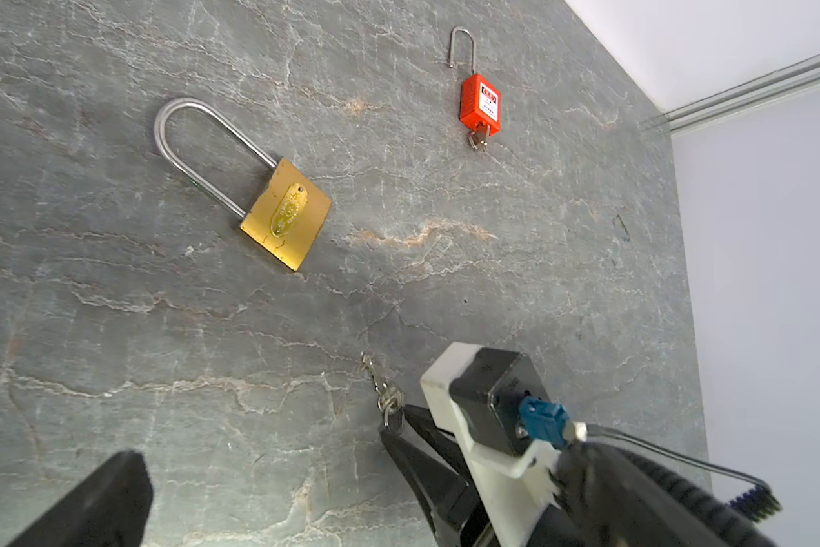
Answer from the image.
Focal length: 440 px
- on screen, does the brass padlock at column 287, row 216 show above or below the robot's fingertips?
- Above
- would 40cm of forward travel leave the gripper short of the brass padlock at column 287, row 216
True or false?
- False
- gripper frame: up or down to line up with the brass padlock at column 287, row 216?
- Down
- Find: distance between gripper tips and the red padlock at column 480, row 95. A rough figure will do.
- 39cm
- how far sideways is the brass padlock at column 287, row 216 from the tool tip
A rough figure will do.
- Left by 4cm
